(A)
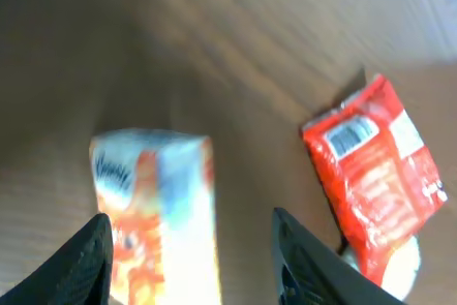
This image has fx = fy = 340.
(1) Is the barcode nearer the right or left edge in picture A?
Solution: right
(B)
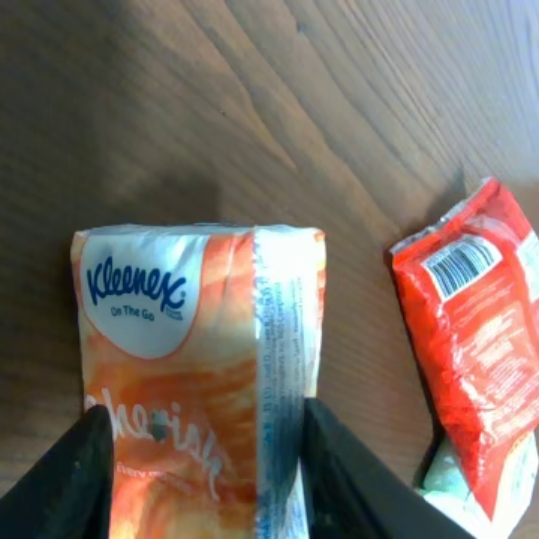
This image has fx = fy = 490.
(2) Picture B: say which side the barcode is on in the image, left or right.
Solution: right
